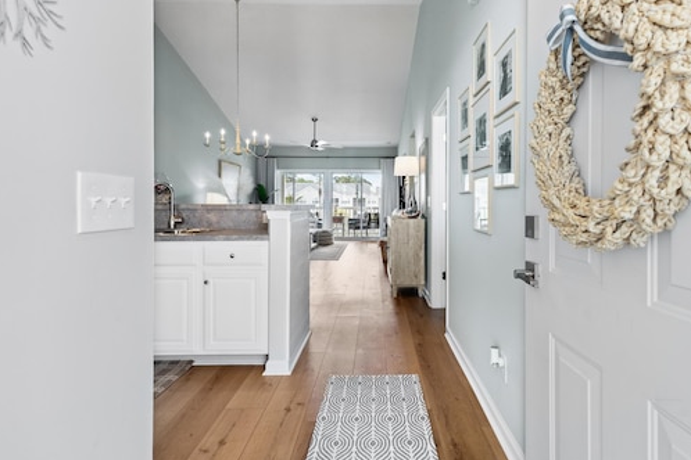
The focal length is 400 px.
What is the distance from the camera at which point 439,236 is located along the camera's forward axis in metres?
4.06

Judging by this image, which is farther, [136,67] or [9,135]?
[136,67]

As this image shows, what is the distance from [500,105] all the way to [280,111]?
7.67 metres

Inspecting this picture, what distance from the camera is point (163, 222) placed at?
3249 millimetres

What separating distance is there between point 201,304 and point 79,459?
1.90m

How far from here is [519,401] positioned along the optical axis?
1.59 meters

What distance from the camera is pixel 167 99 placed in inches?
249

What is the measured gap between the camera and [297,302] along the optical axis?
290cm

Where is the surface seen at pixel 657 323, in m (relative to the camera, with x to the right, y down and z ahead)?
(0.55, 0.17, 0.67)

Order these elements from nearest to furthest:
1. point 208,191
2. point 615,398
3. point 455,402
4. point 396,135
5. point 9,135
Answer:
point 9,135 → point 615,398 → point 455,402 → point 208,191 → point 396,135

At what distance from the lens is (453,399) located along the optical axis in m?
2.21

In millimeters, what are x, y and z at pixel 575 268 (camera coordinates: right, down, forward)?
(562, 93, 935)

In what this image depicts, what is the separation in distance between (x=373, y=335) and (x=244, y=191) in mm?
8002

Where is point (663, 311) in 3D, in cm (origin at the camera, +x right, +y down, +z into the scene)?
(56, 14, 66)

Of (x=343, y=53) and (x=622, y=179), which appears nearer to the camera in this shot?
(x=622, y=179)

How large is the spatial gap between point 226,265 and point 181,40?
17.2ft

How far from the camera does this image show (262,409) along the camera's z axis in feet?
7.28

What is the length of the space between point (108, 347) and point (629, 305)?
3.53 ft

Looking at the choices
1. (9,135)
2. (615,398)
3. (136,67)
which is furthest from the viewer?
(136,67)

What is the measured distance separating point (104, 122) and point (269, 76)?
280 inches

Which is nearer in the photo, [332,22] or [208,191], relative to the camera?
[332,22]

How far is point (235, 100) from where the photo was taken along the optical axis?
829 centimetres

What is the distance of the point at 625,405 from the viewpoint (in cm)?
77
